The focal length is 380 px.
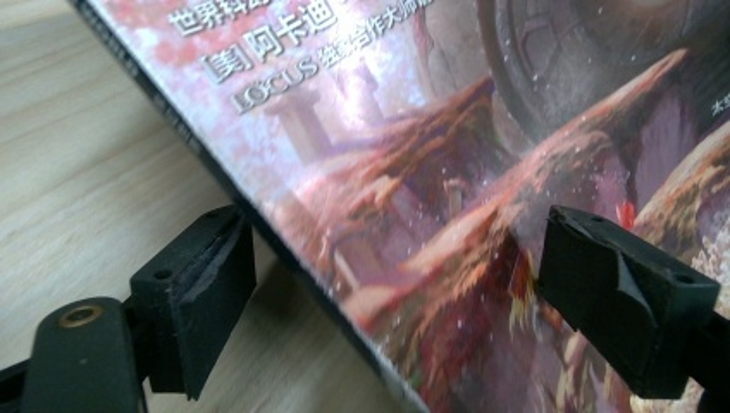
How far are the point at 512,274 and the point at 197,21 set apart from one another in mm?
90

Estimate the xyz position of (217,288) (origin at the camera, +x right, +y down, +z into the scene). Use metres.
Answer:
(-0.028, 0.015, 0.071)

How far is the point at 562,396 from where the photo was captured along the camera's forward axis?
0.10m

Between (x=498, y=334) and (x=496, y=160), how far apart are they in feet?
0.15

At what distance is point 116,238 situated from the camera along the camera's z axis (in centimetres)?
10.5

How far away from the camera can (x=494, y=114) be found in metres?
0.10

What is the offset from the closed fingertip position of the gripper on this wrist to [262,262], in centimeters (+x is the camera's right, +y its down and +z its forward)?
(-4.1, 1.0, 0.2)

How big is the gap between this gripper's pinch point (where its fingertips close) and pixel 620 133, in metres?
0.08

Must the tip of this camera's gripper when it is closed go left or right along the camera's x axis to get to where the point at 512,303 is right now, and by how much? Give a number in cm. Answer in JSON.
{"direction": "right", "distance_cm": 2.6}

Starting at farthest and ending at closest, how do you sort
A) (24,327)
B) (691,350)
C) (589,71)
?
(589,71) → (24,327) → (691,350)

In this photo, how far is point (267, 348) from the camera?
105mm

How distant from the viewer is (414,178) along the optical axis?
0.09m

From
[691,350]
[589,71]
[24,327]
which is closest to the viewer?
[691,350]

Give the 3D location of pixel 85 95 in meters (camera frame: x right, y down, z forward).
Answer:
(-0.092, -0.037, 0.122)

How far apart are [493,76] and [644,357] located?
70mm

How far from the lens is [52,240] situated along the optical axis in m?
0.10

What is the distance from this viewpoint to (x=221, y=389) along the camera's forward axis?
0.10 m

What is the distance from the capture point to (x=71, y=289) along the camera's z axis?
0.313ft

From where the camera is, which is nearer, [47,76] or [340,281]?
[340,281]

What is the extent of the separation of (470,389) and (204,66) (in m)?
0.10

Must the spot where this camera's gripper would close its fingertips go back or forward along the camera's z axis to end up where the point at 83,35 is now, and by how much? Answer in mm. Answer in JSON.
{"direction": "forward", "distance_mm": 19}

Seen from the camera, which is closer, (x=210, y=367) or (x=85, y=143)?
(x=210, y=367)

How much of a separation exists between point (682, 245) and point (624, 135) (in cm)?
4.4

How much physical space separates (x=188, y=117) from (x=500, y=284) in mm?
83

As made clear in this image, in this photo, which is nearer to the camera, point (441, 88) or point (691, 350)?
point (691, 350)

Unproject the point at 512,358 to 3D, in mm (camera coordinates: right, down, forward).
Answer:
(38, 39, 96)

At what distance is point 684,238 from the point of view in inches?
5.02
